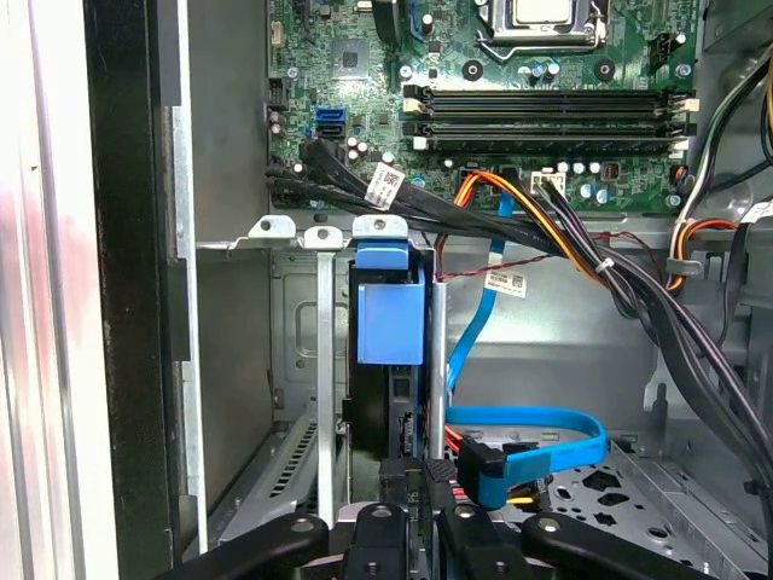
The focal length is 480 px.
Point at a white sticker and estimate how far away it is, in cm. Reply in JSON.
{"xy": [388, 180], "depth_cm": 21.7}
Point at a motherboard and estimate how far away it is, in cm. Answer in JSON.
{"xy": [570, 93], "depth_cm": 26.9}
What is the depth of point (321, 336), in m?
0.159
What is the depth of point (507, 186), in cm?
24.5
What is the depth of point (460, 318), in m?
0.313
